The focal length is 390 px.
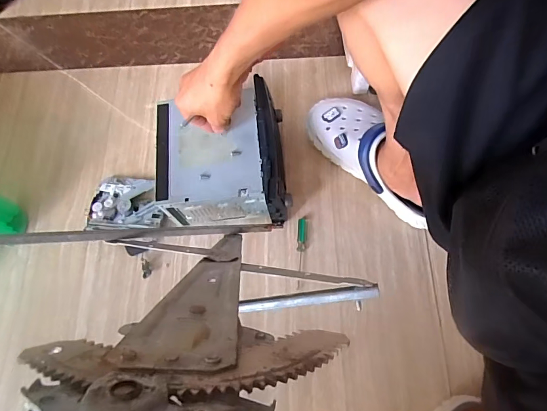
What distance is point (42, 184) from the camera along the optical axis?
0.66 m

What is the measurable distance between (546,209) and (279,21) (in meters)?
0.26

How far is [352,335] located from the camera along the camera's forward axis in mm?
575

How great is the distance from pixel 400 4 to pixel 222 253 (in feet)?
0.97

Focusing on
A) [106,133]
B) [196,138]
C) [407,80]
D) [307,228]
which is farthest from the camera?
[106,133]

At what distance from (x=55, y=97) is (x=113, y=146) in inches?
6.32

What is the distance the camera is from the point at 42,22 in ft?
2.54

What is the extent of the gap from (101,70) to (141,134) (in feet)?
0.52

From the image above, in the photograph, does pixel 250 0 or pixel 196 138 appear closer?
pixel 250 0

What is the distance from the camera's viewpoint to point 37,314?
2.027ft

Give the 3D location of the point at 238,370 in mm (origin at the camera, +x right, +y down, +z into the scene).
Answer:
(-17, 80, 188)

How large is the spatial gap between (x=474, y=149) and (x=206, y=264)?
27.9cm

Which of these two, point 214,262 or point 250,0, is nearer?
point 250,0

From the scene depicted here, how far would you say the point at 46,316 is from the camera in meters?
0.62

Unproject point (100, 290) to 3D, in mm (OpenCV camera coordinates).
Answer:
(-265, 130, 594)

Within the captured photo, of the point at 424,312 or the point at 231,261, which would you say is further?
the point at 424,312

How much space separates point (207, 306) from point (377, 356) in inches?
14.81

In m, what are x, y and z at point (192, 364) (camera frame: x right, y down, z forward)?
(-0.039, 0.077, 0.189)

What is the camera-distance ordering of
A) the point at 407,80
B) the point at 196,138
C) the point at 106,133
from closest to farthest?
the point at 407,80
the point at 196,138
the point at 106,133

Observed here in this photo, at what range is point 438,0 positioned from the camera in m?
0.32

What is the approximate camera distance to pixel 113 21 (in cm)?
77.4

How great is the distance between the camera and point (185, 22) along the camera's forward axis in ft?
2.51

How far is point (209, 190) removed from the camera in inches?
21.09
